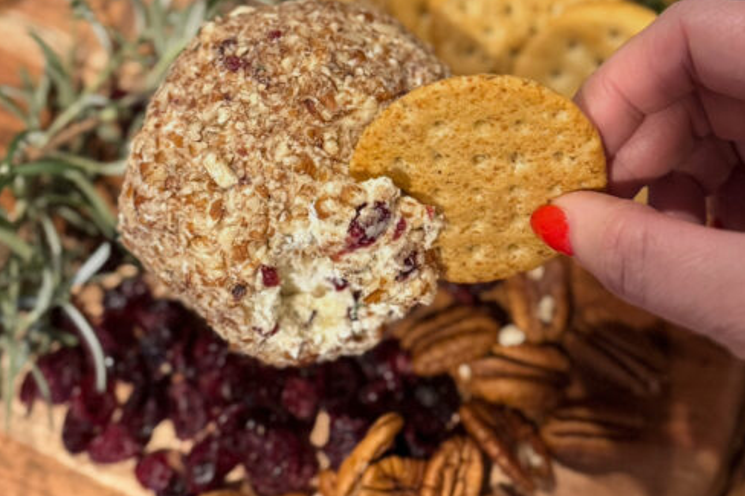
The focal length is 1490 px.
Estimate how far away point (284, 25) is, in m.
0.380
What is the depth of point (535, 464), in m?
0.431
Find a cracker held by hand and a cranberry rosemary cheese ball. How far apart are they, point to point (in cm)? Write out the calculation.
Cracker held by hand: at (484, 165), depth: about 37.0 cm
Cranberry rosemary cheese ball: at (283, 182), depth: about 36.4 cm
Offset in the image plane: about 5.0 cm
Depth offset = 37.0 - 36.4 = 0.6 cm
Straight-line distance = sqrt(offset in the image plane^2 + depth offset^2) = sqrt(5.0^2 + 0.6^2) = 5.0 cm
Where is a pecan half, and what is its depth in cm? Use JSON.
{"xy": [449, 495], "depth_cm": 42.0}
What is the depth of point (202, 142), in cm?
36.7
